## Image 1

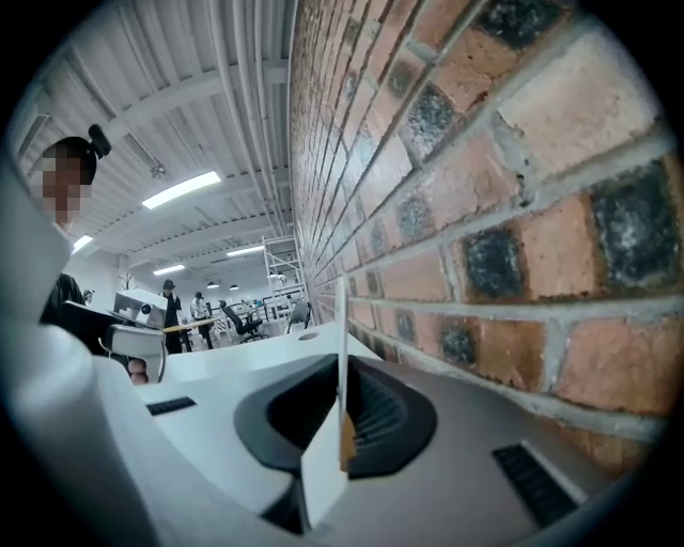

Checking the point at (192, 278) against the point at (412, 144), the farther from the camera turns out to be the point at (192, 278).
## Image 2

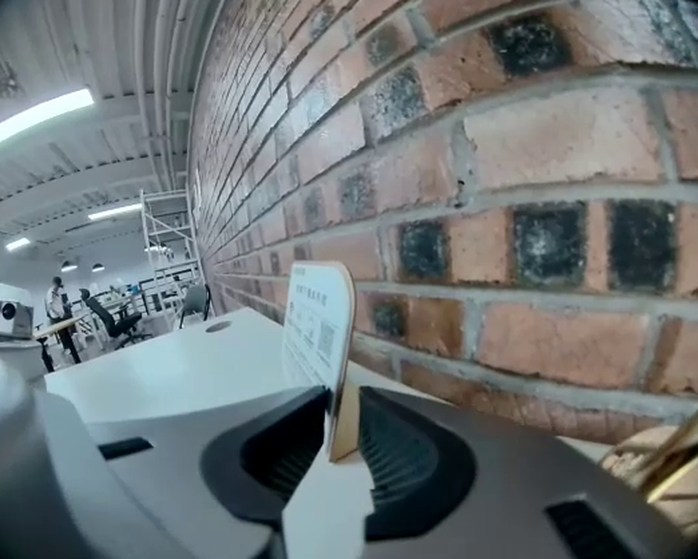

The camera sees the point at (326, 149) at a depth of 0.196 m.
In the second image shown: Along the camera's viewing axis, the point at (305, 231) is 0.264 m out.
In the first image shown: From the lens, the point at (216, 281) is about 4.132 m away.
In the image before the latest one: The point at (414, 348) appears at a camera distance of 0.178 m.
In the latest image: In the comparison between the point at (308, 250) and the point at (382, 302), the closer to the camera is the point at (382, 302).
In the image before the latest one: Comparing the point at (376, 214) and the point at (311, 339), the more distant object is the point at (311, 339).
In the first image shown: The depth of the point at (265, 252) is 2.778 m.
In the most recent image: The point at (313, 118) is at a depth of 0.198 m.
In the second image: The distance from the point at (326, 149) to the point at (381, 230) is 0.113 m.
